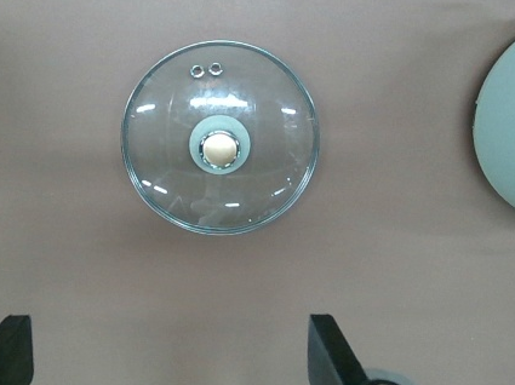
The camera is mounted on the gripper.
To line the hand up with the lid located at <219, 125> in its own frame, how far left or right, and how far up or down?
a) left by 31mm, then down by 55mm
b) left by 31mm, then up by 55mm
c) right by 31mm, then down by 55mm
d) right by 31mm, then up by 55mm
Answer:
d
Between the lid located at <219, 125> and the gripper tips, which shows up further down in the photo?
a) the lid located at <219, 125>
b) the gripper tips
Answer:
b
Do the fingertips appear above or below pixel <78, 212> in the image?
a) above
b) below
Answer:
b
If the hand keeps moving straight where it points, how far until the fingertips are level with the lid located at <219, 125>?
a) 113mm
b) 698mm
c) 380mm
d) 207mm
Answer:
c
